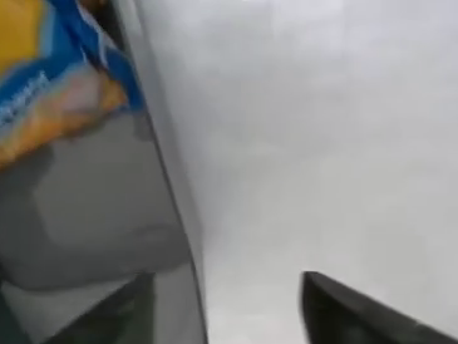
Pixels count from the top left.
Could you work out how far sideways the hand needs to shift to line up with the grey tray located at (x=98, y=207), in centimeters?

Left: 6.0 cm

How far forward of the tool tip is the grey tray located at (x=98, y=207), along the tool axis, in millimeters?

About 113 mm

